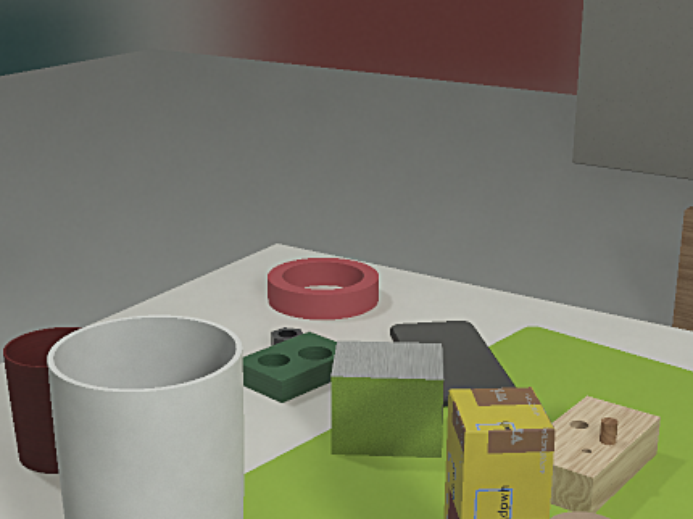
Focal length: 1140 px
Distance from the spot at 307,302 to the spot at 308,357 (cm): 10.7
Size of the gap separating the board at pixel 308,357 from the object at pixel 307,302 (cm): 7.2
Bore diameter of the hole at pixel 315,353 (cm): 2.7
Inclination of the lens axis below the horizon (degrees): 19
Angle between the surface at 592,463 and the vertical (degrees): 89
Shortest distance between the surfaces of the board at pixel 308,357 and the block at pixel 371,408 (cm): 4.3
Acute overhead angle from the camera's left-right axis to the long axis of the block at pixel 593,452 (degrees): 53
